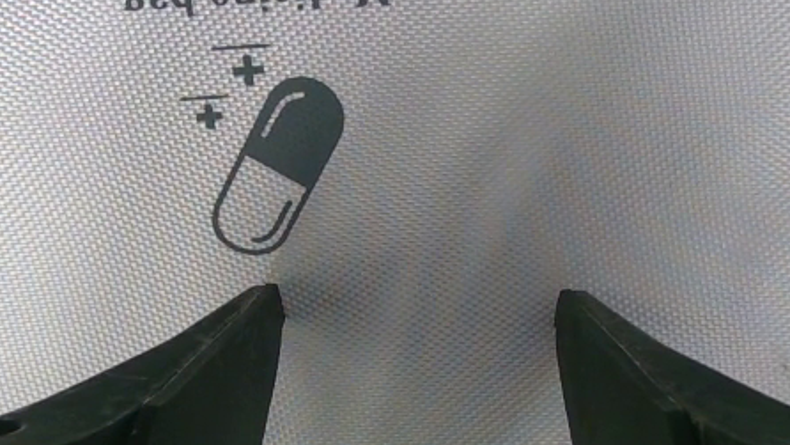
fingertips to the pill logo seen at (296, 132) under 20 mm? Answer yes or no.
No.
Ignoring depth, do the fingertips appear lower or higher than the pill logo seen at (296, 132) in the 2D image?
Lower.
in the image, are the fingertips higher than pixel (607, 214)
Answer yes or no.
No.
